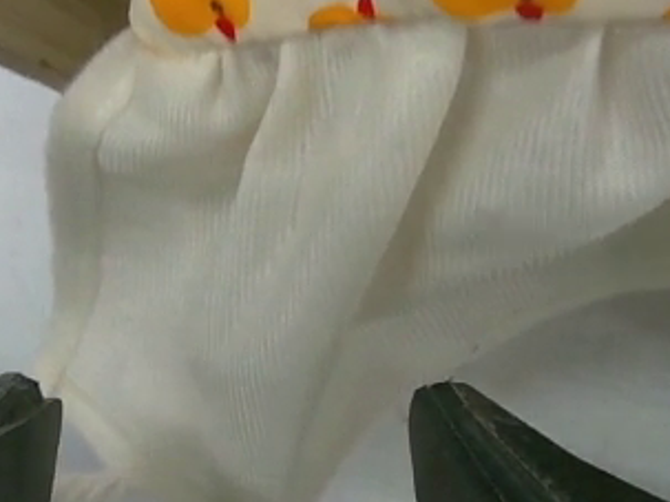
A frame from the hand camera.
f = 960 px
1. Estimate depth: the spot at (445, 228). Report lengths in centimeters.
12.3 centimetres
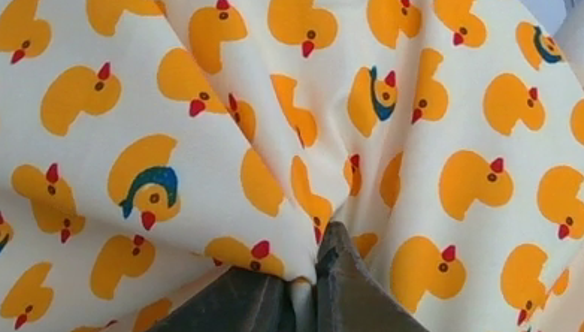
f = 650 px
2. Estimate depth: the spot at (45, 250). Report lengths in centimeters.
15.6 centimetres
